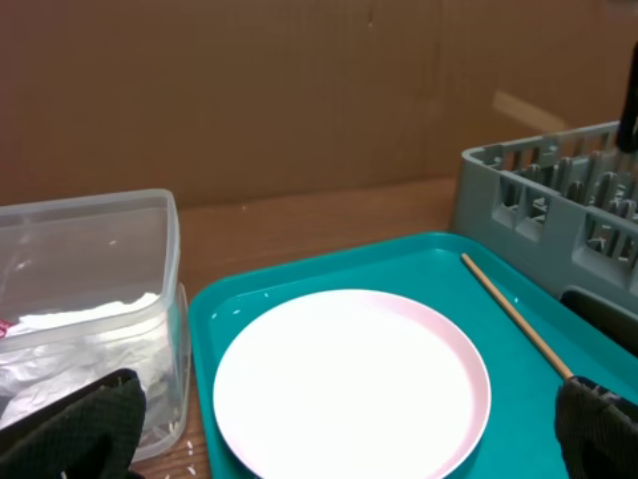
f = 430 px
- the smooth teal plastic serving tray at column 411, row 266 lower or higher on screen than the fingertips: higher
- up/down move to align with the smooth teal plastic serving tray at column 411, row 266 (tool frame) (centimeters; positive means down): 15.1
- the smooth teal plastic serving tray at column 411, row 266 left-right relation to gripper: right
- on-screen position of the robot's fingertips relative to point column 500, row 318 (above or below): below
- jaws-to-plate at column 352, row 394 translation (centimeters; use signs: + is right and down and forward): 0.1, 15.7, 15.3
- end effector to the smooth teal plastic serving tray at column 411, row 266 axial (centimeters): 32.3
